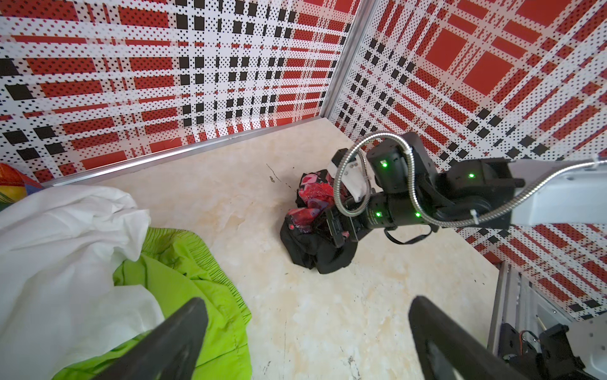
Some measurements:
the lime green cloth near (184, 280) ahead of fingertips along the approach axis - 5.8 in
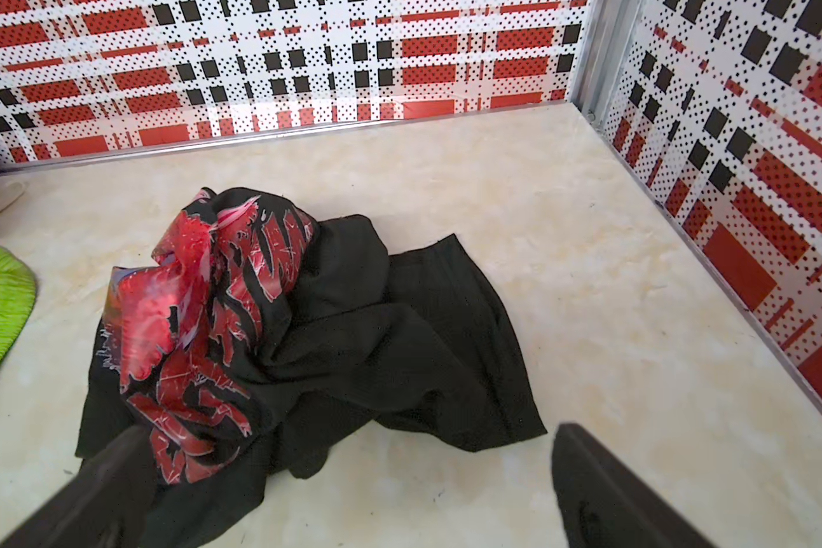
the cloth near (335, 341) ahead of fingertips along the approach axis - 5.1 in
